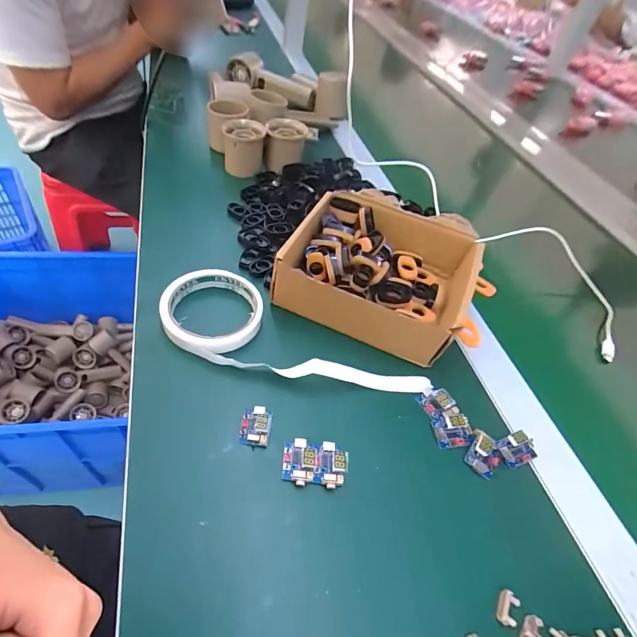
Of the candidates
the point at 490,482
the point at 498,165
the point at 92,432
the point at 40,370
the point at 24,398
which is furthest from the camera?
the point at 498,165

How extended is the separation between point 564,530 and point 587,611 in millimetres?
49

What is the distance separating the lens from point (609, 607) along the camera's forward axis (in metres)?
0.244

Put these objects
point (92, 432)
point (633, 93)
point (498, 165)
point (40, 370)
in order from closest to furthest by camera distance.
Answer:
point (92, 432), point (40, 370), point (633, 93), point (498, 165)

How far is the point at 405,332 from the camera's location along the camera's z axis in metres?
0.325

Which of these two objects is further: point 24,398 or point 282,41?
point 282,41

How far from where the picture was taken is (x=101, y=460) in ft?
2.288

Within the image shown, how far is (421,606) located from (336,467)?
0.094m

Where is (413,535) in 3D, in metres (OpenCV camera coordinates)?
(0.064, 0.149, 0.252)

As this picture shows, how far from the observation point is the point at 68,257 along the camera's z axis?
2.798ft

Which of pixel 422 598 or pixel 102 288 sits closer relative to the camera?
pixel 422 598

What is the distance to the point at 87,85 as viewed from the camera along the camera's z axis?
78.1 centimetres

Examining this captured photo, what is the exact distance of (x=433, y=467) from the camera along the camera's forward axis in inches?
11.36

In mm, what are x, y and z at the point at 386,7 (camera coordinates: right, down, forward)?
(243, -1172, 1571)

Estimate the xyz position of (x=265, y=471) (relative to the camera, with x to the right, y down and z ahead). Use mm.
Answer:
(-39, 111, 258)

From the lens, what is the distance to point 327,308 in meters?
0.344

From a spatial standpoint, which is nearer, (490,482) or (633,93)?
(490,482)

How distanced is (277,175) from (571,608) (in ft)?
1.653

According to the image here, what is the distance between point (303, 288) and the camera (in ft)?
1.111

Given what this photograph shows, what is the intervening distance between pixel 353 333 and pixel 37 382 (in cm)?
87.1

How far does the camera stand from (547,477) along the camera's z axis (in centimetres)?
29.9

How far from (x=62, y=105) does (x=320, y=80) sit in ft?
1.620

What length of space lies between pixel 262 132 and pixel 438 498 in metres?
0.458
